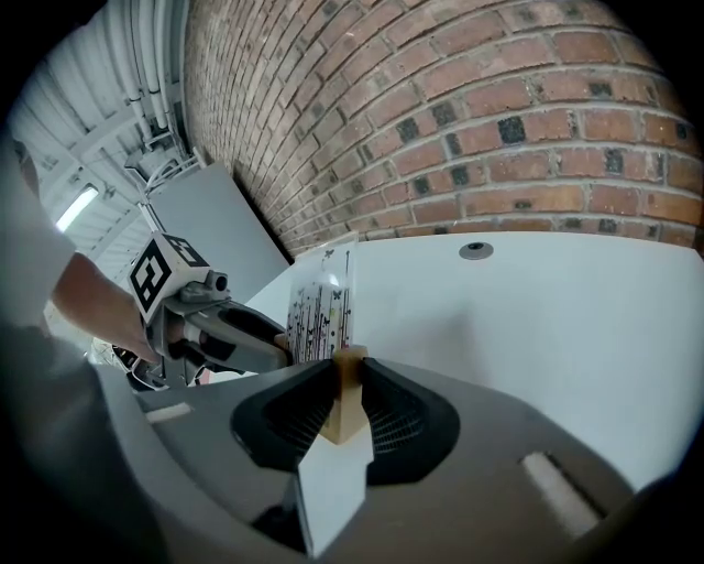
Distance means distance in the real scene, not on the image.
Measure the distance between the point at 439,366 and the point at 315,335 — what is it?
127mm

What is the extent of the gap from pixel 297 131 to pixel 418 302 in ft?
1.91

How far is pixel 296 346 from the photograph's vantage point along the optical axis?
139mm

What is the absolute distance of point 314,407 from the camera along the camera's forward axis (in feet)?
0.27

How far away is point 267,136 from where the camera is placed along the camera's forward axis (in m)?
0.49

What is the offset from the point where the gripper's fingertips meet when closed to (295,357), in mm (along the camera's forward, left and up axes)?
(31, 42, -19)

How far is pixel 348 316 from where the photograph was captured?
0.372 feet

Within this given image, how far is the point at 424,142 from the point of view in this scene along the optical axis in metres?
0.25

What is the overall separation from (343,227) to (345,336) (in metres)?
0.53

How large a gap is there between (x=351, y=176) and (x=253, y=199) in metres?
0.90

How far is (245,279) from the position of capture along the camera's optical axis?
91.7cm

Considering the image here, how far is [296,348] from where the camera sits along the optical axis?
0.456 ft

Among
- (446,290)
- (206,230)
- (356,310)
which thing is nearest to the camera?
(446,290)

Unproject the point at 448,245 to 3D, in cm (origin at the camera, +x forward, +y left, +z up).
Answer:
(30.1, -19.7, 6.6)

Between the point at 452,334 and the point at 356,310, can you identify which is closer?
the point at 452,334

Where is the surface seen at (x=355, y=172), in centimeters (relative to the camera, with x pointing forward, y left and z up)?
(39.9, -1.6, 28.1)

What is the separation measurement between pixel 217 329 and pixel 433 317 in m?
0.23

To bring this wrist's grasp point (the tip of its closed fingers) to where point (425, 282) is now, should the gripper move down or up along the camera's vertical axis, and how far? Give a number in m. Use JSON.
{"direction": "up", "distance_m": 0.045}

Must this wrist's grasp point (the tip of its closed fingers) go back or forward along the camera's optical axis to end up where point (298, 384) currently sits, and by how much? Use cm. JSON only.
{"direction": "back", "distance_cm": 3.5}

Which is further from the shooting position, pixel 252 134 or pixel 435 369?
pixel 252 134

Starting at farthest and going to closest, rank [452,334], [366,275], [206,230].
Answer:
[206,230], [366,275], [452,334]

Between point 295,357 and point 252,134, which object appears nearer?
point 295,357

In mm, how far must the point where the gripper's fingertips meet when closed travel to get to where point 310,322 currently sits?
41

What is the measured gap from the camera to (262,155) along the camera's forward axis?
0.60 m

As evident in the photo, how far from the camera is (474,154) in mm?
209

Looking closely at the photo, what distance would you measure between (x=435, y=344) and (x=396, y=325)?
5.9 centimetres

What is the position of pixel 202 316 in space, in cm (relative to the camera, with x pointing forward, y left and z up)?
(12.1, 13.5, -3.6)
